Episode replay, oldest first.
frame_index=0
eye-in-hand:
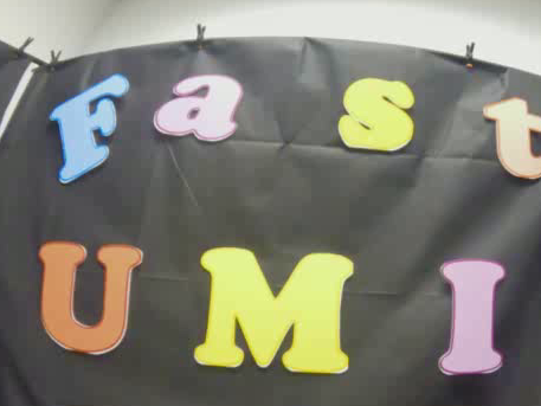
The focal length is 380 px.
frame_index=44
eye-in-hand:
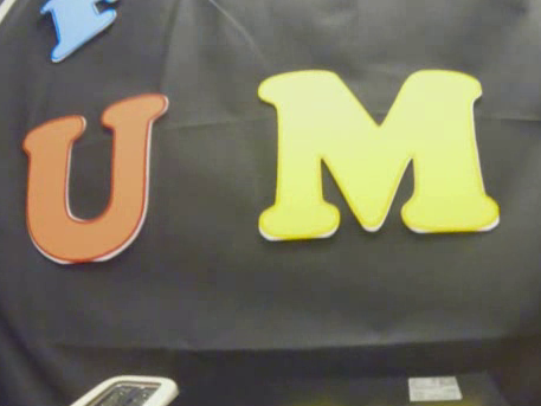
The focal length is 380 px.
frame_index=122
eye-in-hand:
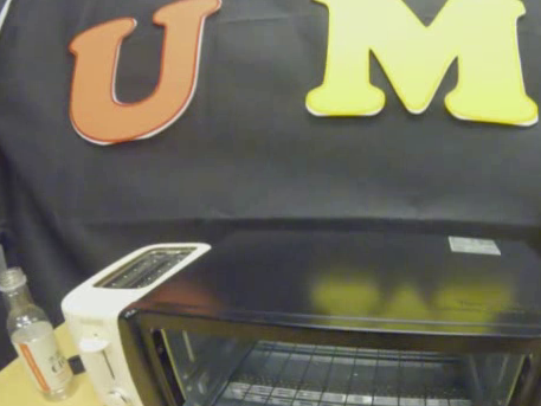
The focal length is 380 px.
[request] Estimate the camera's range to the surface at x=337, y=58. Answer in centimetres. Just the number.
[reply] 54.0
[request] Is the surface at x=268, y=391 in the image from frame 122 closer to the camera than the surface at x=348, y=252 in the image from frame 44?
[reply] yes
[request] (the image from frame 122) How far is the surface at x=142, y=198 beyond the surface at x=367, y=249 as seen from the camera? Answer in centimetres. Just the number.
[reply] 27.7
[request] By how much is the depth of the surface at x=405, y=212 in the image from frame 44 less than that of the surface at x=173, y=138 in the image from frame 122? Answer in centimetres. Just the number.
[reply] 10.0
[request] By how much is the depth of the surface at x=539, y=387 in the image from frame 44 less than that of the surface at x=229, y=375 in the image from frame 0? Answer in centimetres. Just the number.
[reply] 35.3
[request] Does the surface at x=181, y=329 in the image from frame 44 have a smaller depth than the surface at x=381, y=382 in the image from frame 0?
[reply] yes
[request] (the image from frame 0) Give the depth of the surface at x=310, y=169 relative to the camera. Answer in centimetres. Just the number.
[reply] 89.4
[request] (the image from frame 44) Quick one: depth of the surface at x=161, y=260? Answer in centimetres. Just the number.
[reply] 55.1
